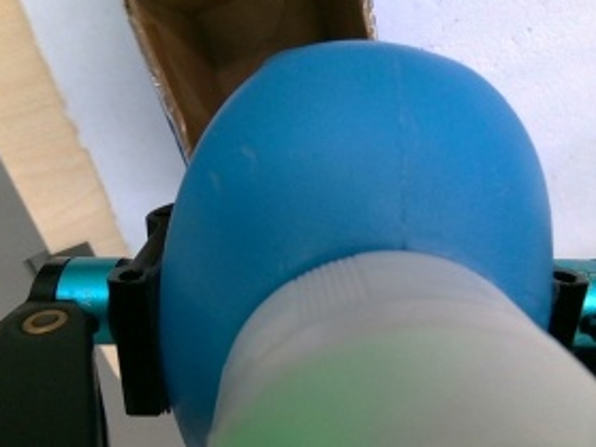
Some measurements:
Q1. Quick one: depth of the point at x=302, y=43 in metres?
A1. 0.35 m

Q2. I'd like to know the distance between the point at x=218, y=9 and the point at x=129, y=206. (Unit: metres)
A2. 0.18 m

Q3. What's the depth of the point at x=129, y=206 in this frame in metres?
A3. 0.40 m

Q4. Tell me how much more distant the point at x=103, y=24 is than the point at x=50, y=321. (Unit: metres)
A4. 0.27 m

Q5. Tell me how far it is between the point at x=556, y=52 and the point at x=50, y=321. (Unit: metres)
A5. 0.40 m

